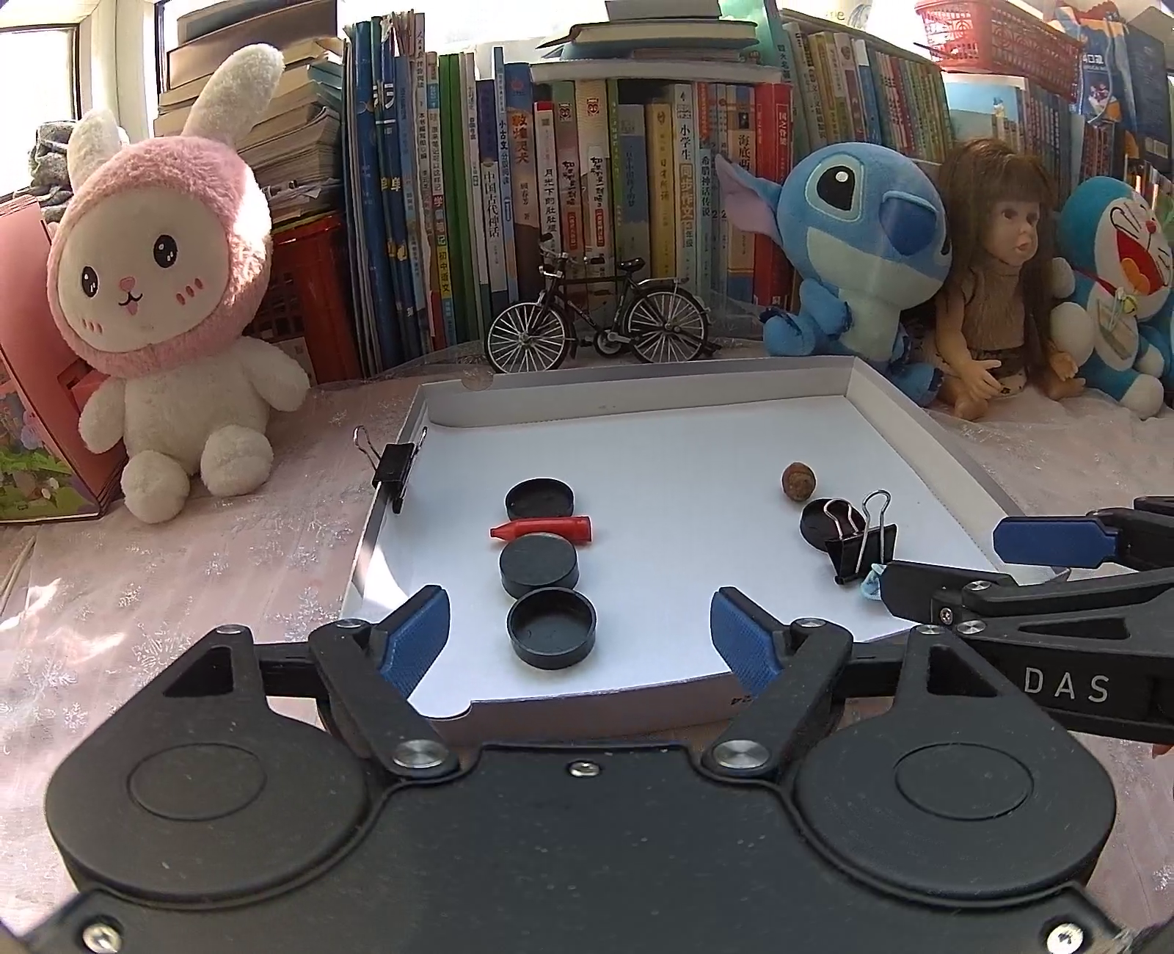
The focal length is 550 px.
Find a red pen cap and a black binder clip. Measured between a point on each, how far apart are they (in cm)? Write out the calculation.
Red pen cap: at (544, 529), depth ≈ 24.7 cm
Black binder clip: at (861, 544), depth ≈ 21.7 cm
Gap across the image ≈ 14.0 cm
Depth gap = 24.7 − 21.7 = 3.0 cm
Total distance = √(gap across the image² + depth gap²) = √(14.0² + 3.0²) = 14.3 cm
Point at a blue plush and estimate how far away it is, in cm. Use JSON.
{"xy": [859, 250], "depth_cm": 31.4}
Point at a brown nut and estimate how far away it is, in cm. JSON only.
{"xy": [798, 481], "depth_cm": 26.5}
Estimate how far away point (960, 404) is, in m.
0.33
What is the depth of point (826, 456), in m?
0.30
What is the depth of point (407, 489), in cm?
28.7
